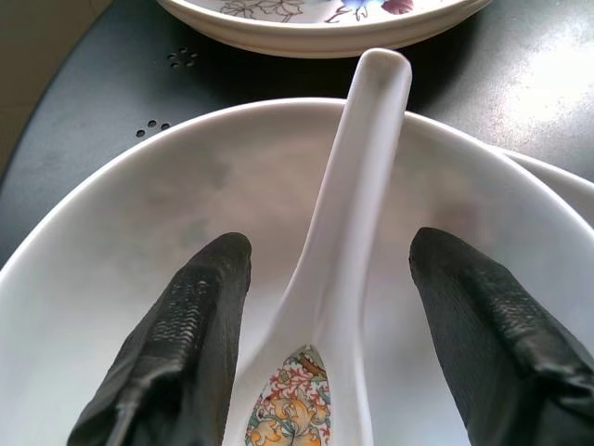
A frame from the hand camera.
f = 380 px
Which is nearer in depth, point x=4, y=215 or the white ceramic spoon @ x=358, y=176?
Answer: The white ceramic spoon @ x=358, y=176.
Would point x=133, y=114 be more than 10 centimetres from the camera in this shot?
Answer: Yes.
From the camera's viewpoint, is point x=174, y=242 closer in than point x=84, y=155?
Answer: Yes.
